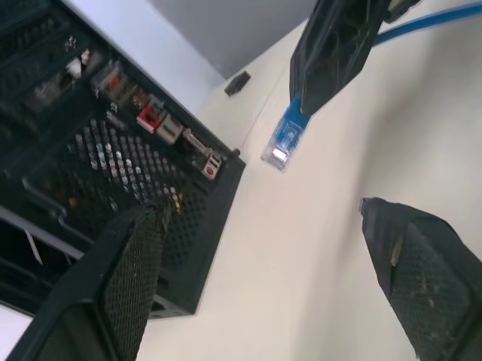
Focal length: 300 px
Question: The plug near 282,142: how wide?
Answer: Probably around 1.1cm.

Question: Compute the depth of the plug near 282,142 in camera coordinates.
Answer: That's 13.0cm.

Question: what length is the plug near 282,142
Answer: 2.6cm end to end.

